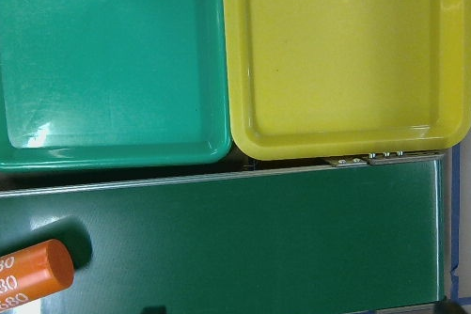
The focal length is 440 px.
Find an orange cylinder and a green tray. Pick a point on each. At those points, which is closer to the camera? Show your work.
Orange cylinder: at (7, 282), depth ≈ 38.3 cm
Green tray: at (95, 26), depth ≈ 44.4 cm
Comparison: 38.3 < 44.4
Closer to the camera: orange cylinder
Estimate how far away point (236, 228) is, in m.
0.417
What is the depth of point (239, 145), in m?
0.448
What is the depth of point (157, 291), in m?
0.418
